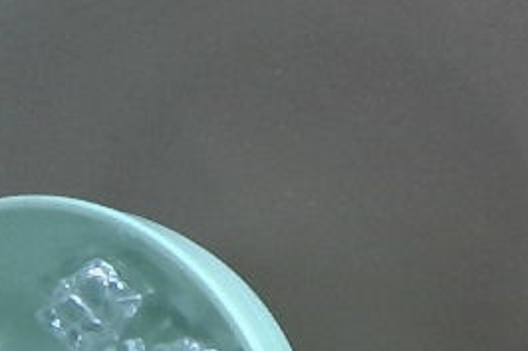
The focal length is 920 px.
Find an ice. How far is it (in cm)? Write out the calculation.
Pixel: (88, 308)
Edge pixels: (61, 279), (119, 337)
Apparent size = √((119 - 61)² + (337 - 279)²) = 82 px
Physical size ≈ 2.3 cm
Distance from the camera = focal length · physical size / apparent size = 920 · 2.3 / 82 = 25.8 cm
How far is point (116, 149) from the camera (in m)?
0.279
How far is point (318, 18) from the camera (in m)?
0.261
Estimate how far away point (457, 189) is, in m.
0.247
